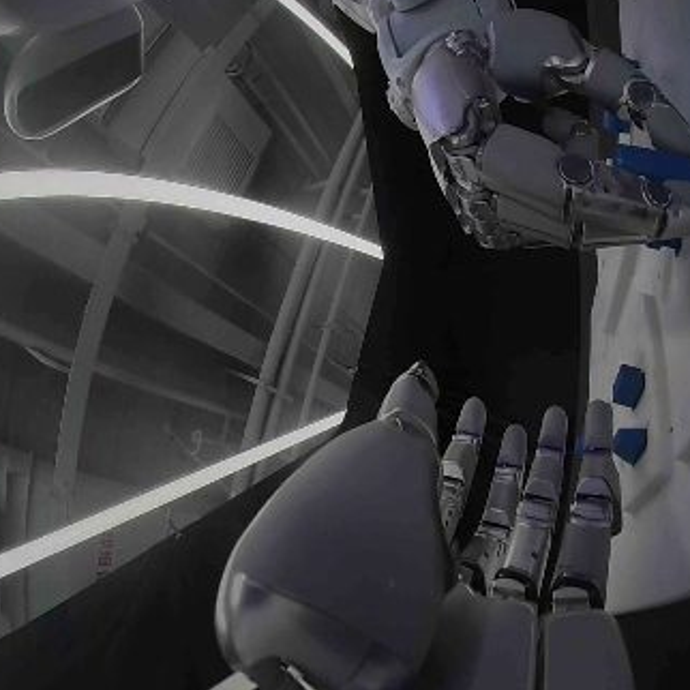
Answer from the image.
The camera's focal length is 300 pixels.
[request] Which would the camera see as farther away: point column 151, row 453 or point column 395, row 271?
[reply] point column 151, row 453
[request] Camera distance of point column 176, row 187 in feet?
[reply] 4.1
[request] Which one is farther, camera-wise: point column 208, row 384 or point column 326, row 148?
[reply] point column 326, row 148
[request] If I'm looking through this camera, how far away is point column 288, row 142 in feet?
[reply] 8.5
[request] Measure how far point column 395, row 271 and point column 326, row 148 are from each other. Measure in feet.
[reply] 5.7
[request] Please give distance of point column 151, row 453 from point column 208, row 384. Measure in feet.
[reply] 2.3
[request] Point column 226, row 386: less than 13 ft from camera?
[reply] yes
